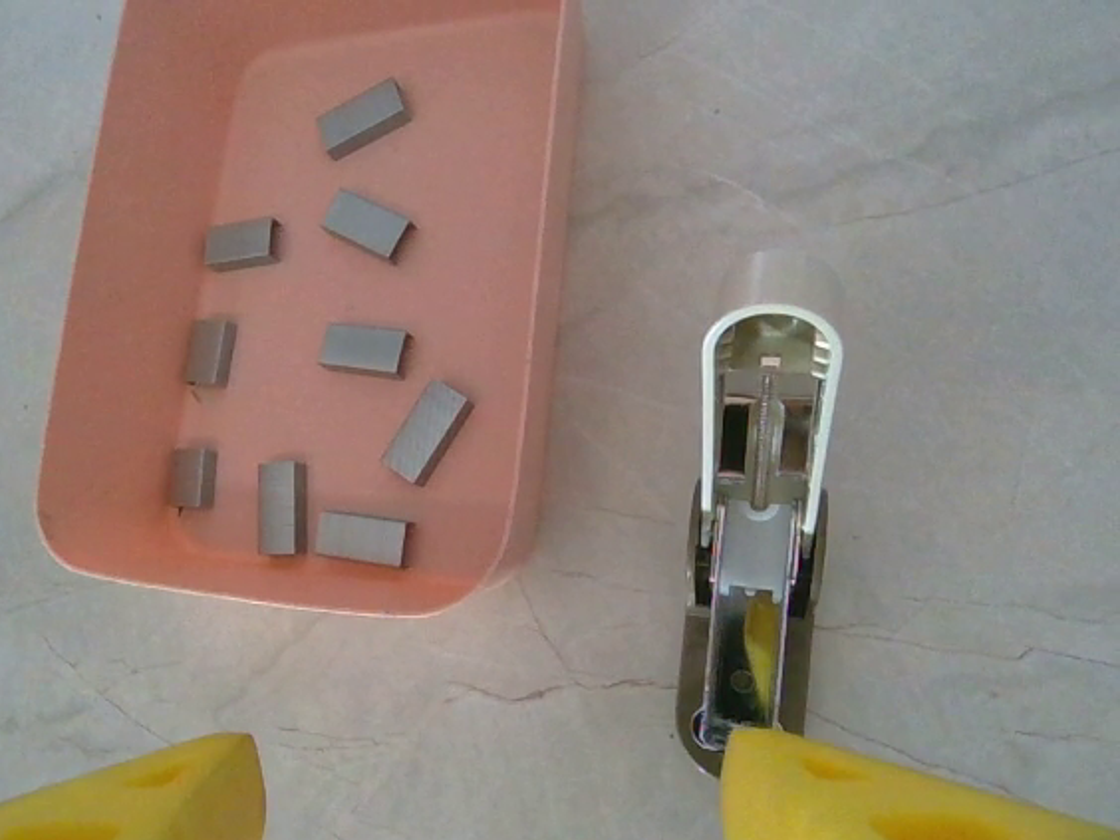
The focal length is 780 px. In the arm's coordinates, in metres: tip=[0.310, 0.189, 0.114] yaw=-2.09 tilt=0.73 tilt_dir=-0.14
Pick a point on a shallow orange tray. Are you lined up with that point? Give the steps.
Shallow orange tray: pixel (221, 84)
Spot straight below the gripper: (619, 706)
Error right in the image: about -0.116 m
Error up in the image: about 0.193 m
Image right, in the arm's axes = (cos(yaw), sin(yaw)) = (cos(-2.09), sin(-2.09)) = (-0.496, -0.868)
Image up, in the arm's axes = (-sin(yaw), cos(yaw)) = (0.868, -0.496)
Move = error right * image right + error up * image up = -0.116 * (-0.496, -0.868) + 0.193 * (0.868, -0.496) = (0.225, 0.005) m
New position = tip + move = (0.310, 0.189) + (0.225, 0.005) = (0.535, 0.194) m
Distance to move = sqrt(0.225^2 + 0.005^2) = 0.225 m
Lined up (within 0.02 m)? 0.225 >= 0.02, so no
